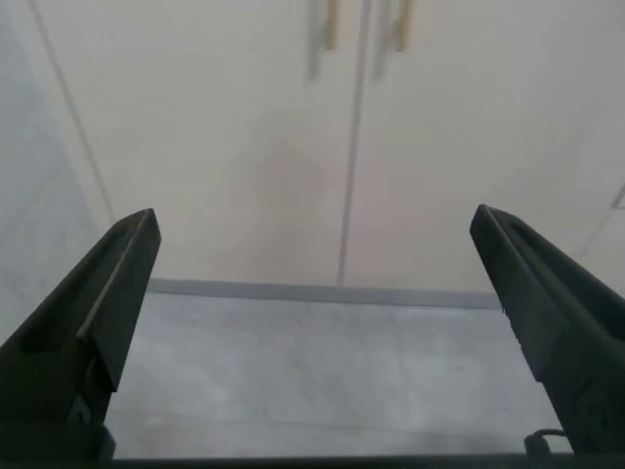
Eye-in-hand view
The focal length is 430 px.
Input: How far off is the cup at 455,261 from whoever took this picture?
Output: Not in frame.
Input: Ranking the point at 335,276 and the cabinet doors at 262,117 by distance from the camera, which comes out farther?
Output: The point at 335,276.
